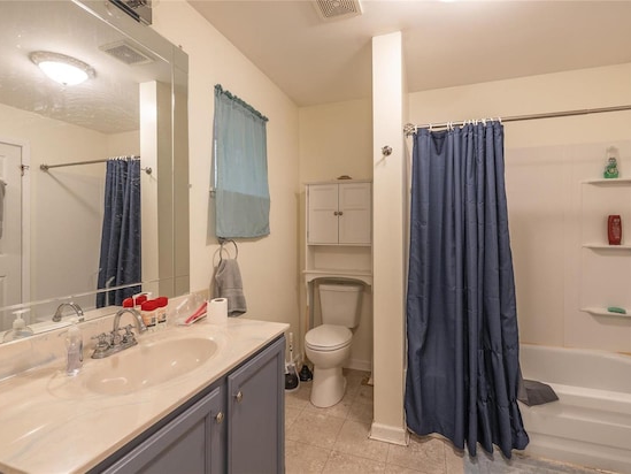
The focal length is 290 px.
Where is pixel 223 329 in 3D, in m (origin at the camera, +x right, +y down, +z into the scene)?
(-0.41, 0.42, 1.35)

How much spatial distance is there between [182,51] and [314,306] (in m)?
2.23

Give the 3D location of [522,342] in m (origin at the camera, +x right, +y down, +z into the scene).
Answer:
(1.64, 0.83, 2.28)

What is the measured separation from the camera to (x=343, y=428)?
1.95m

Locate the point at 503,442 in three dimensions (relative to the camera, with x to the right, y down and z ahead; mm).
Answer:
(1085, 1177, 1653)

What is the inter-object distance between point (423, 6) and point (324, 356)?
2.24 meters

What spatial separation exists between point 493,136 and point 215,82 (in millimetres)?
1719

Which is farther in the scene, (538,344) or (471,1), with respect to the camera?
(538,344)

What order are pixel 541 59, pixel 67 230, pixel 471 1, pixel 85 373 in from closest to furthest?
pixel 85 373 < pixel 67 230 < pixel 471 1 < pixel 541 59

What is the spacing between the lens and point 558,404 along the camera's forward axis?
1.65m

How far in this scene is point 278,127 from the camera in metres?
2.56

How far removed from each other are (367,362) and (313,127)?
2.33m

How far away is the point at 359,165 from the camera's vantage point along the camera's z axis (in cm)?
277

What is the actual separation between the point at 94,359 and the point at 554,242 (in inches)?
115

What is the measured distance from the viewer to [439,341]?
1855mm

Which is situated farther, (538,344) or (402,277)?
(538,344)

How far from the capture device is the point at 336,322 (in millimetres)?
2651

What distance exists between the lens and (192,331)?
132 cm

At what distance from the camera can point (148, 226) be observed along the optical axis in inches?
55.7

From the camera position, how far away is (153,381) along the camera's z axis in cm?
114

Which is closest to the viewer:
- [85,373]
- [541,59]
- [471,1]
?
[85,373]

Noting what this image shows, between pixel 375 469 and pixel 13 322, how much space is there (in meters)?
1.76

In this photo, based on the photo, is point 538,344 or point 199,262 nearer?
point 199,262
